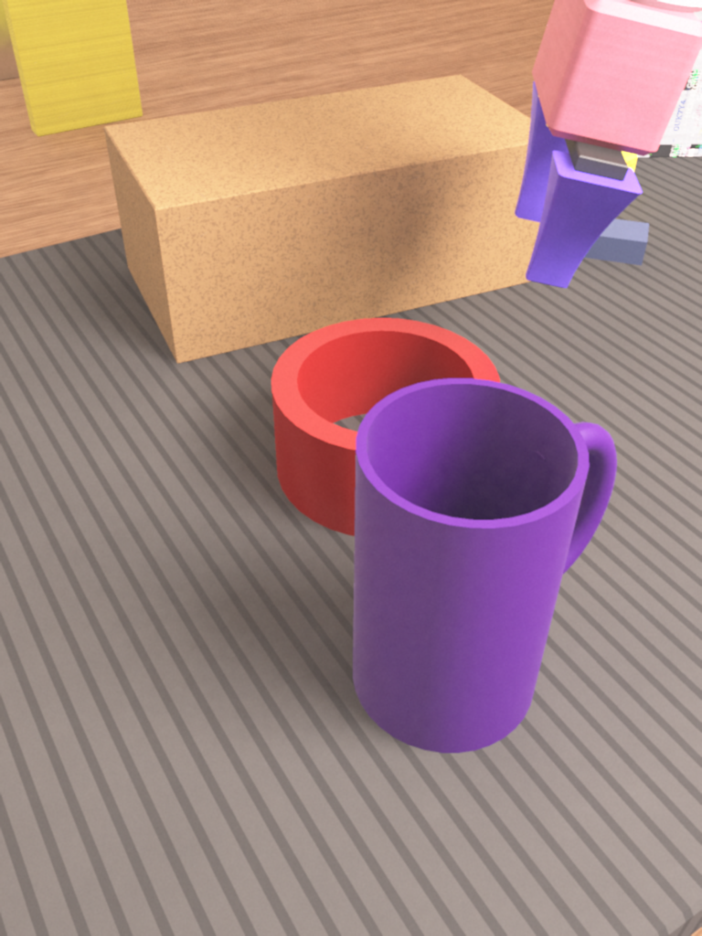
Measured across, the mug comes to 6.5 cm.
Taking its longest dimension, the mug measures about 12.5 cm.
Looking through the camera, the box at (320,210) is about 45.1 cm away.
